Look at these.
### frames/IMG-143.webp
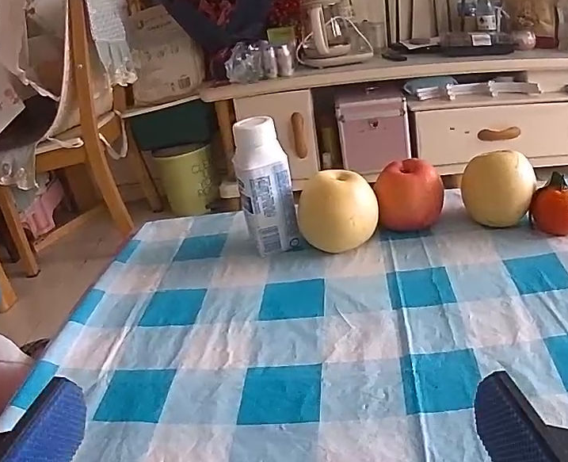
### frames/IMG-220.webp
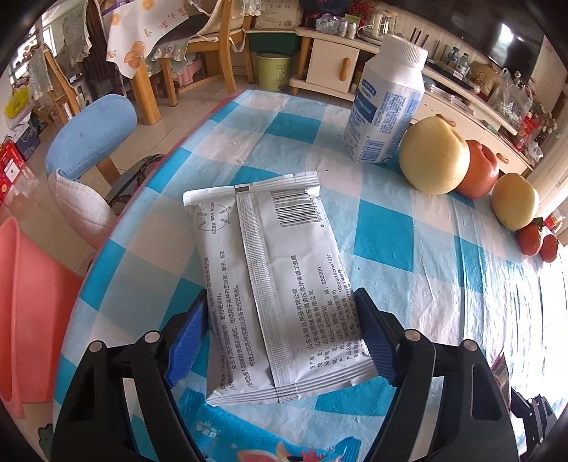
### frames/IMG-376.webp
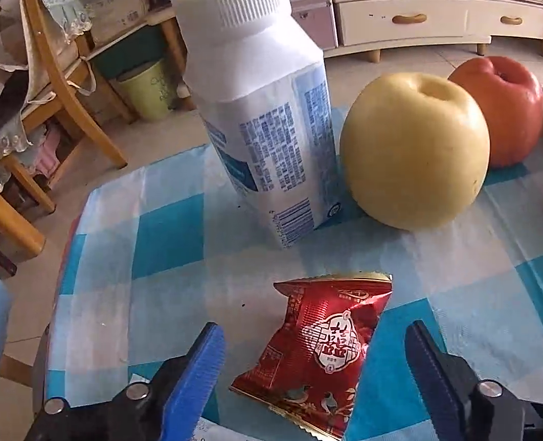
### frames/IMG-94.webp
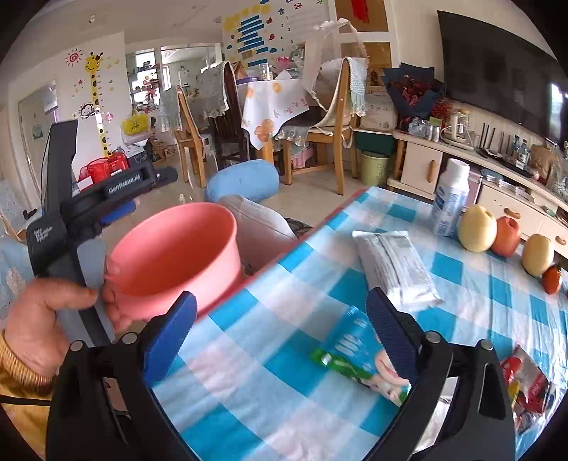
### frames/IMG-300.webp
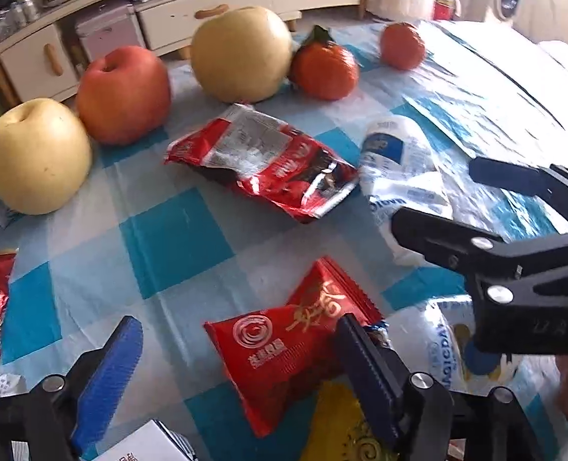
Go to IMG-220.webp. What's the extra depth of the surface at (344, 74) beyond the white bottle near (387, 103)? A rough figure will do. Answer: Just about 75 centimetres.
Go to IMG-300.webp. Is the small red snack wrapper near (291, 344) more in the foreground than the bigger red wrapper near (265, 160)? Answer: yes
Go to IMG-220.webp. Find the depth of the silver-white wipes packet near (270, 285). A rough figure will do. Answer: It's about 10 centimetres away.
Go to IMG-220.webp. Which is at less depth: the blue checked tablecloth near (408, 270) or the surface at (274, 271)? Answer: Pretty sure it's the surface at (274, 271).
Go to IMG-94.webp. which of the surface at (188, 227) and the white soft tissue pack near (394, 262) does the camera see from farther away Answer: The surface at (188, 227) lies farther out.
